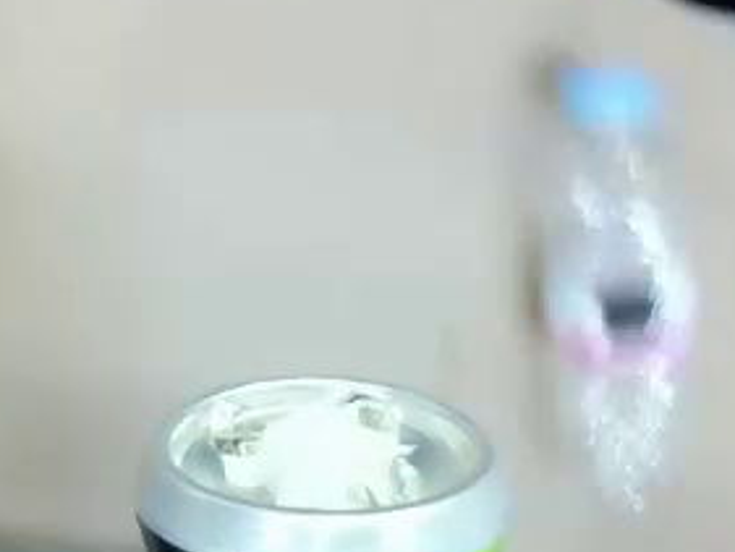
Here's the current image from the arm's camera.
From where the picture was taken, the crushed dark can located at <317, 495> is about 0.117 m away.
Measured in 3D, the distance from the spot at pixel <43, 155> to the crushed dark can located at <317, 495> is 0.200 m.
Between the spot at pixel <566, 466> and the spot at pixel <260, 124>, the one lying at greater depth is the spot at pixel <566, 466>.
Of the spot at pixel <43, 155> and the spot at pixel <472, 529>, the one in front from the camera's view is the spot at pixel <472, 529>.
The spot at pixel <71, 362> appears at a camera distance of 0.298 m.
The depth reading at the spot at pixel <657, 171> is 0.380 m.
